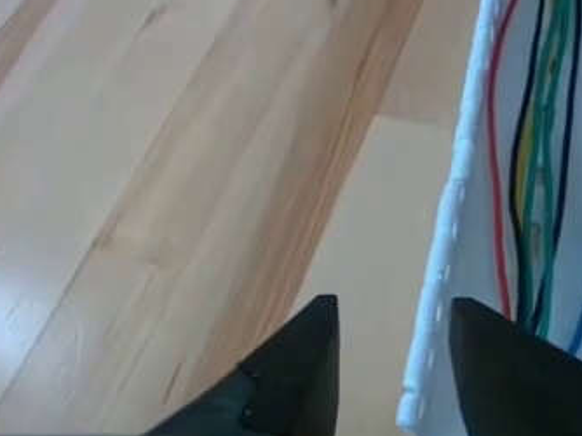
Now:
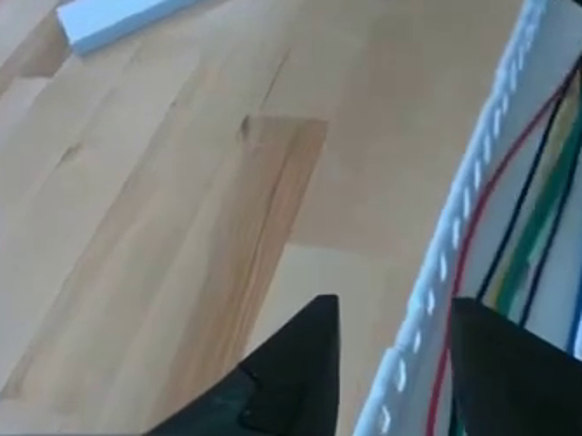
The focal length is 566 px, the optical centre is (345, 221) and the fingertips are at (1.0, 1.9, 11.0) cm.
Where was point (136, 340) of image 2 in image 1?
[222, 201]
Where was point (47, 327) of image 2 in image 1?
[135, 184]
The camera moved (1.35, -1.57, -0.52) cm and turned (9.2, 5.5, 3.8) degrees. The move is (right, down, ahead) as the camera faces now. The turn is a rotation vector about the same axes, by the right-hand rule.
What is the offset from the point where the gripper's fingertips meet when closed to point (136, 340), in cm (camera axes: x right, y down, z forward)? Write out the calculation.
Same point in image 1: (222, 201)
Lens distortion: small
With the camera's turn undone = (222, 201) rotated by (-9.2, -5.5, -3.8) degrees = (164, 303)
Shift in y = 303 − 340 = -37 px
Pixels from centre = 303 − 221 = 82 px
Depth = (focal length × move down − pixels from centre × move ahead) ÷ shift = (566 × (-1.57) − 82 × (-0.52)) ÷ (-37) = (-888.62 − (-42.64)) ÷ (-37) = -845.98 ÷ (-37) = 22.9 cm
Right of the camera = (x − centre x) × depth ÷ focal length = (136 − 345) × 22.9 ÷ 566 = -8.5 cm
Down from the camera = (y − centre y) × depth ÷ focal length = (340 − 221) × 22.9 ÷ 566 = 4.8 cm
From the fingertips = (right, down, depth) − fingertips = (-8.5, 4.8, 22.9) − (1.0, 1.9, 11.0) = (-9.5, 2.9, 11.9) cm
Between the fingers? no
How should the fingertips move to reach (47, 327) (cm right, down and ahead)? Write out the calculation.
Same point in image 1: (135, 184)
Lens distortion: small
With the camera's turn undone = (135, 184) rotated by (-9.2, -5.5, -3.8) degrees = (70, 292)
Shift in y = 292 − 327 = -35 px
Pixels from centre = 292 − 221 = 71 px
Depth = (focal length × move down − pixels from centre × move ahead) ÷ shift = (566 × (-1.57) − 71 × (-0.52)) ÷ (-35) = (-888.62 − (-36.92)) ÷ (-35) = -851.7 ÷ (-35) = 24.3 cm
Right of the camera = (x − centre x) × depth ÷ focal length = (47 − 345) × 24.3 ÷ 566 = -12.8 cm
Down from the camera = (y − centre y) × depth ÷ focal length = (327 − 221) × 24.3 ÷ 566 = 4.6 cm
From the fingertips = (right, down, depth) − fingertips = (-12.8, 4.6, 24.3) − (1.0, 1.9, 11.0) = (-13.8, 2.7, 13.3) cm
Between the fingers? no
